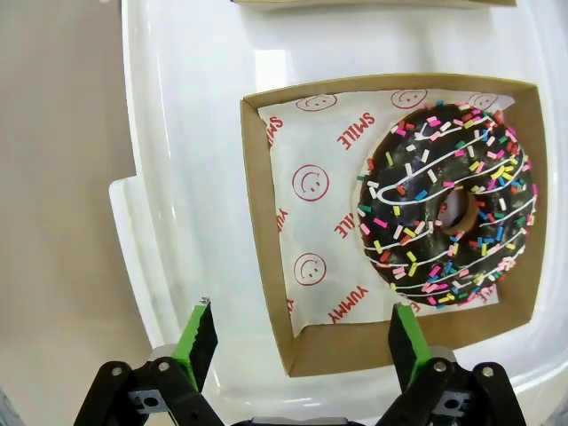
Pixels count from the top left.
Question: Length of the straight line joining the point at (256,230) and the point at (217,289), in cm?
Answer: 4.8

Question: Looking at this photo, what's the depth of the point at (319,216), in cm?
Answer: 15.4

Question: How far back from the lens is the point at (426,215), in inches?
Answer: 4.7

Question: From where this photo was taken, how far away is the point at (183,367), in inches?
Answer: 3.9

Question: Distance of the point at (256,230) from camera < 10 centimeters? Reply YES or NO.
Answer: NO.

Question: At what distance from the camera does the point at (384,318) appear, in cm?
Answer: 16.5

